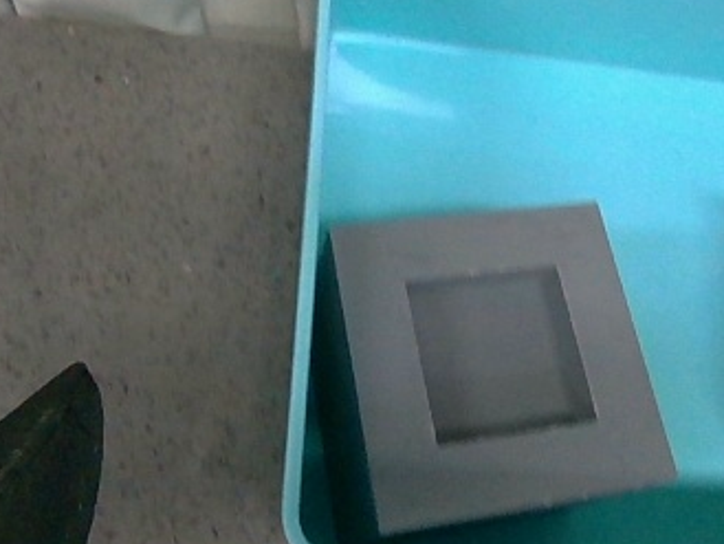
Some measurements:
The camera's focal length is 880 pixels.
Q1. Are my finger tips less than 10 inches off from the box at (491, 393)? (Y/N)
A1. Y

